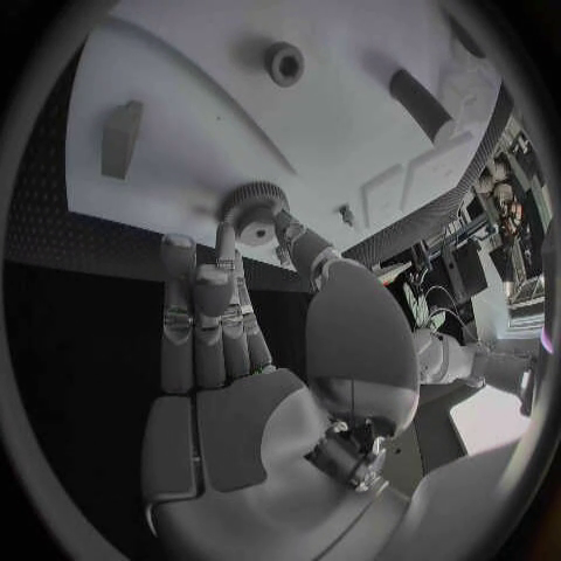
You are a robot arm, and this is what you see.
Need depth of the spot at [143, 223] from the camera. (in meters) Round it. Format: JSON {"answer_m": 0.10}
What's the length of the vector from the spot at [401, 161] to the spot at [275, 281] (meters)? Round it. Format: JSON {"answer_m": 0.30}
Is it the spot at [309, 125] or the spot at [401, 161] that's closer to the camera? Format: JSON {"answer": "spot at [309, 125]"}
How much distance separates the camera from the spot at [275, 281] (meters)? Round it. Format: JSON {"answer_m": 0.36}
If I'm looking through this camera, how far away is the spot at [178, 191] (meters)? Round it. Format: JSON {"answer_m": 0.09}
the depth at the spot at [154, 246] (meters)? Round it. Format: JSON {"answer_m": 0.13}
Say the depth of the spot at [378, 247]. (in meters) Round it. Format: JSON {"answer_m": 0.38}
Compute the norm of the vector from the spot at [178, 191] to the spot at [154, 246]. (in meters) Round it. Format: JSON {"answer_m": 0.07}
